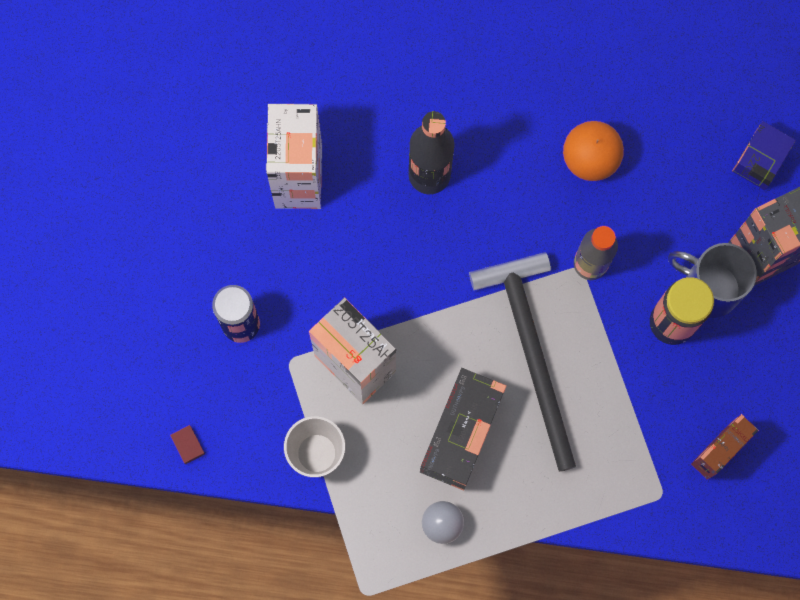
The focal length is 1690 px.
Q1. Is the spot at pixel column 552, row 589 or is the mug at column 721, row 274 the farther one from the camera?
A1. the spot at pixel column 552, row 589

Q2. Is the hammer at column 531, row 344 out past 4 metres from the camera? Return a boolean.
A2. false

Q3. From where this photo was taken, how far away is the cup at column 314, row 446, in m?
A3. about 2.30 metres

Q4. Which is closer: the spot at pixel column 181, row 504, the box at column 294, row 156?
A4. the box at column 294, row 156

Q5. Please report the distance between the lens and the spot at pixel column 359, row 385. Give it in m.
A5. about 2.17 metres

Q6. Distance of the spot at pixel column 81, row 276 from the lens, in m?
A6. about 2.35 metres

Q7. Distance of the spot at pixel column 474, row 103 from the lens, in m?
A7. about 2.41 metres

